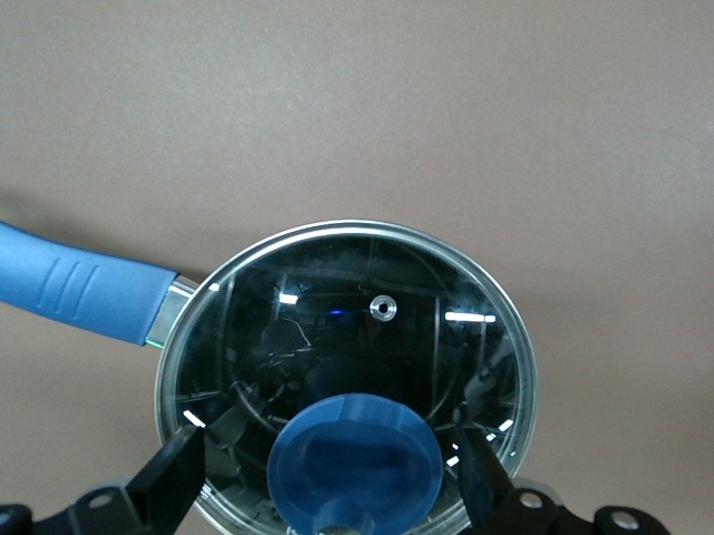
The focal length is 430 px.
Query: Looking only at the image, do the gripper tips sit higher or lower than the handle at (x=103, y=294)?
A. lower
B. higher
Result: A. lower
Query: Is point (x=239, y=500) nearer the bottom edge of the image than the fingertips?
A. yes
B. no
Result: A. yes
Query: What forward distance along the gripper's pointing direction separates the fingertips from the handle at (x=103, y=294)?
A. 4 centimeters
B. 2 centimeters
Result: B. 2 centimeters
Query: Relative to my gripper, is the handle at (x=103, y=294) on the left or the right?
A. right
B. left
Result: B. left
